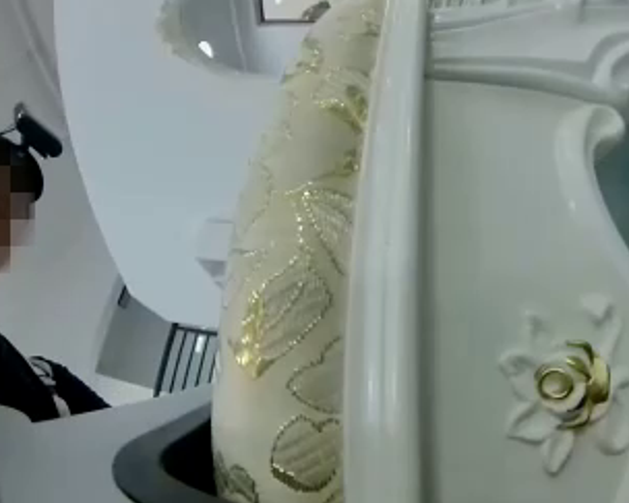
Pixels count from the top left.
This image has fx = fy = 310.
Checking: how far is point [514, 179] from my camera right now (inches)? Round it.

Around 3 inches

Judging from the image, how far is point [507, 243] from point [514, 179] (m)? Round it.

Around 0.02 meters

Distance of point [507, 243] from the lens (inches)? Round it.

Around 3 inches

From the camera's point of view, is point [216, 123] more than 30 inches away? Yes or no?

Yes

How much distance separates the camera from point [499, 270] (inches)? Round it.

Around 3 inches

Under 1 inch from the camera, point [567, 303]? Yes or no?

No

